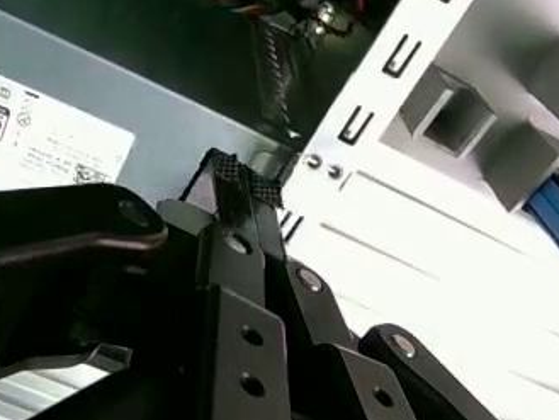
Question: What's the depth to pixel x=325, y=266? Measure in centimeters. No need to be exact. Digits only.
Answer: 43

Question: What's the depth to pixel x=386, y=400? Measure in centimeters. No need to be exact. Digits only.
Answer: 10

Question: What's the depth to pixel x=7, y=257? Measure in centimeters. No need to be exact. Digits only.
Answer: 9

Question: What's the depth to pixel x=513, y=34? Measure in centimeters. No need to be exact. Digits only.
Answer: 36

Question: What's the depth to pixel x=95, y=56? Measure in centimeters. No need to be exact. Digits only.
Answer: 19

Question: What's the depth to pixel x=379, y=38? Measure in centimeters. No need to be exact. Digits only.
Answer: 18

